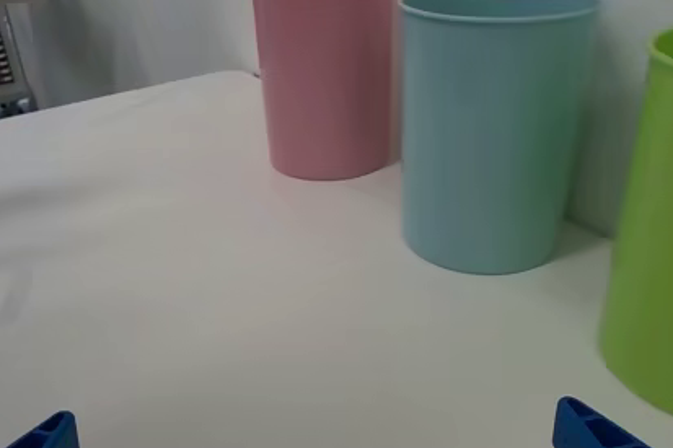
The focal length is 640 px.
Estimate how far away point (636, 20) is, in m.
0.526
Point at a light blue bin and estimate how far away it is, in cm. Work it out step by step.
Location: (491, 101)
Opposite edges: (403, 128), (577, 128)
Size in the image = 577 − 403 = 174 px
Actual size ≈ 14.3 cm
Depth = focal length × actual size ÷ size in the image = 640 × 14.3 ÷ 174 = 52.6 cm
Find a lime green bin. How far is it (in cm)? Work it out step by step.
Location: (657, 311)
Opposite edges: (655, 38), (655, 404)
Size in the image = 404 − 38 = 366 px
Actual size ≈ 23.6 cm
Depth = focal length × actual size ÷ size in the image = 640 × 23.6 ÷ 366 = 41.3 cm
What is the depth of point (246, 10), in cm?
109.2
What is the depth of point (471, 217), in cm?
54.5
